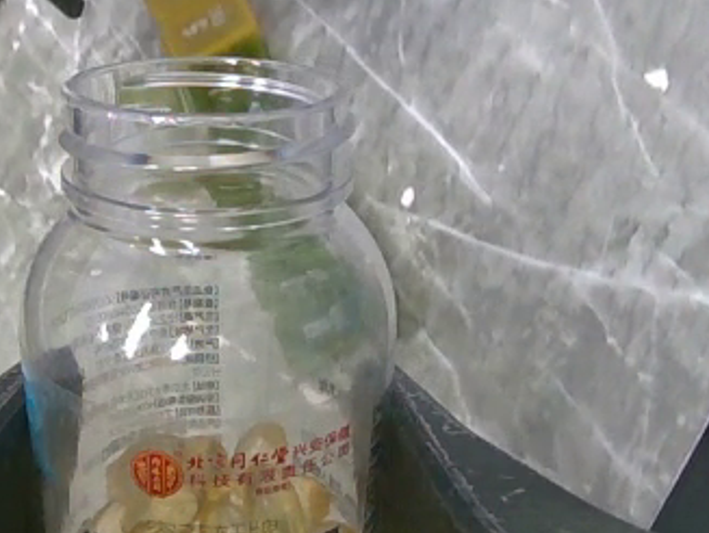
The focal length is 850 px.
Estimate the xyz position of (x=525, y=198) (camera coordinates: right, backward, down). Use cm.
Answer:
(6.5, -33.9, -2.6)

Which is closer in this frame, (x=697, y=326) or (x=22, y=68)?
(x=697, y=326)

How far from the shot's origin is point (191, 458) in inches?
3.89

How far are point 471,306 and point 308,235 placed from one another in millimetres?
229

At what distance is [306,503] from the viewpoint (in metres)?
0.106

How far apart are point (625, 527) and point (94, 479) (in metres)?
0.061

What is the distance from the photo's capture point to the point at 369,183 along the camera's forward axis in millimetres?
354

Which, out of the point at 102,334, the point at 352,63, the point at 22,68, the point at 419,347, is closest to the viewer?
the point at 102,334

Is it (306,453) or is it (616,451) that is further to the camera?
(616,451)

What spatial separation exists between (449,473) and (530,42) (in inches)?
11.80

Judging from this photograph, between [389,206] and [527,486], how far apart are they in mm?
261

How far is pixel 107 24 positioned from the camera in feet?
1.363

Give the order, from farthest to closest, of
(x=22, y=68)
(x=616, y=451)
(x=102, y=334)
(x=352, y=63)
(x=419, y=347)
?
(x=22, y=68) > (x=352, y=63) > (x=419, y=347) > (x=616, y=451) > (x=102, y=334)

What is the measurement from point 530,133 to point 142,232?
272 mm

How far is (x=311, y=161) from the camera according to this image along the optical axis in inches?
4.02

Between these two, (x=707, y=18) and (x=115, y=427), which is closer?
(x=115, y=427)

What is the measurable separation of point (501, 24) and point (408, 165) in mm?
75

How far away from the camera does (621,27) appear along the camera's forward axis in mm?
357

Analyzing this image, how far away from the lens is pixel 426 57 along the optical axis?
37.1 centimetres

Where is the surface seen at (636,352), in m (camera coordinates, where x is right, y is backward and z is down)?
(0.098, -0.309, 0.030)

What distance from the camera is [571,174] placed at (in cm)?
33.8

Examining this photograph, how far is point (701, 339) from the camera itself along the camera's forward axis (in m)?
0.307

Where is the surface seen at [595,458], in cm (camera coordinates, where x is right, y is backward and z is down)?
(8.1, -29.9, 6.6)
